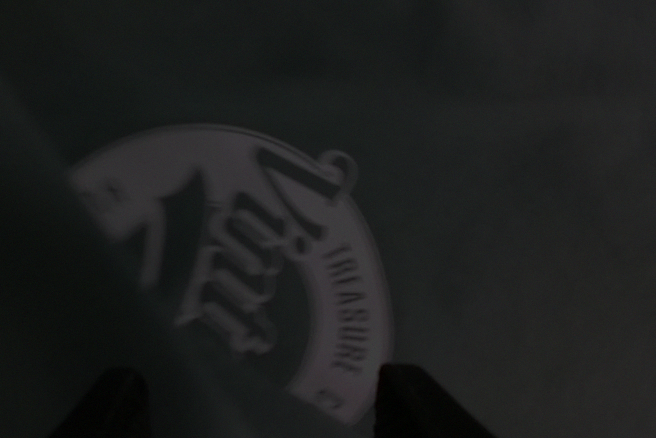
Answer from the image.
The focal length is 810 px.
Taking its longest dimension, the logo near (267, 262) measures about 2.9 in.
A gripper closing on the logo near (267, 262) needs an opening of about 1.7 in.
